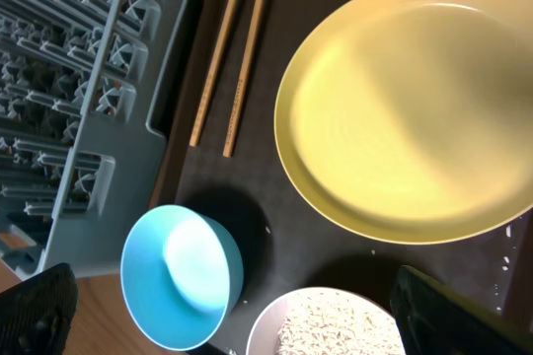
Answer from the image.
Prompt: What's the planar correction from the current tool axis to the yellow plate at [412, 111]? (in centimeters) Roughly is fine. Say it as you would aloud.
Response: thirteen centimetres to the right, two centimetres up

Prompt: Is the light blue bowl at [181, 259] inside 58 centimetres of the manipulator's finger tips? Yes or no?
Response: yes

